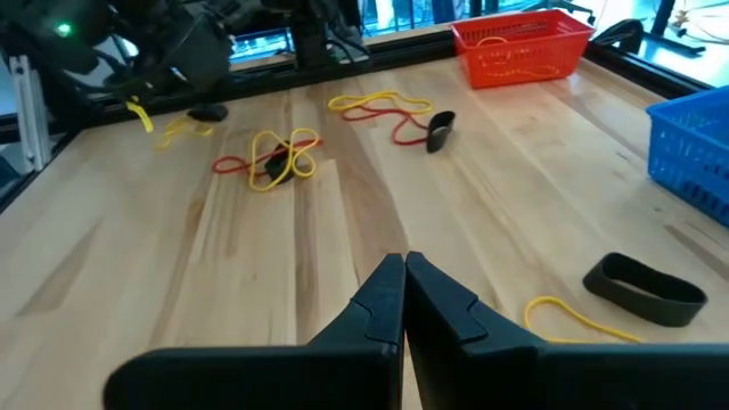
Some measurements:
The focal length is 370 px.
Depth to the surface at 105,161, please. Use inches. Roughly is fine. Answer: It's 18 inches away.
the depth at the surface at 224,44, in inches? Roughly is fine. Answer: Maybe 15 inches.
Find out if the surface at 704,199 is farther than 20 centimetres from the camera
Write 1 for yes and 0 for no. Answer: 1
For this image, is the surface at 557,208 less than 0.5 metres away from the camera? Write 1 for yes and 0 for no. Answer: 1
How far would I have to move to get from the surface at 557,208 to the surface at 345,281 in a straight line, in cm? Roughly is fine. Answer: It comes to 17 centimetres.
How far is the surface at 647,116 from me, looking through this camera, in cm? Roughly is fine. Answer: It's about 37 centimetres away.
